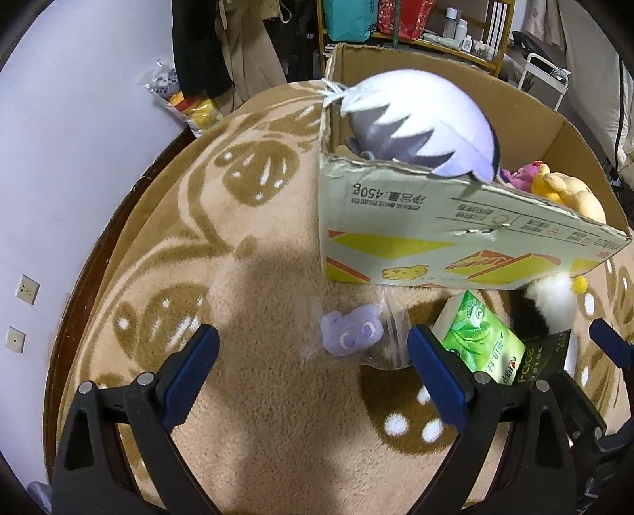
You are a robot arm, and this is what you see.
If I'm looking through this camera, how far away is the spot at (x=154, y=139)?
1) 0.784 m
2) 0.514 m
Answer: 1)
How far are the spot at (x=434, y=361) and the spot at (x=209, y=276) from each other?
1) 0.090 m
2) 0.174 m
3) 0.651 m
4) 0.337 m
Answer: 2)
The spot at (x=209, y=276) is how far from the camera?
1) 0.845 m
2) 1.785 m
3) 0.400 m
4) 0.190 m
Answer: 4)
Check the photo: how much farther is the spot at (x=434, y=361) than the spot at (x=475, y=156)?
Answer: 0.020 m
Which sits in front relative to the camera, the spot at (x=409, y=150) or the spot at (x=206, y=178)?
1) the spot at (x=206, y=178)
2) the spot at (x=409, y=150)
Answer: 2)
Depth of the spot at (x=423, y=242) from the viewer?
1) 0.104 m
2) 0.162 m
Answer: 1)
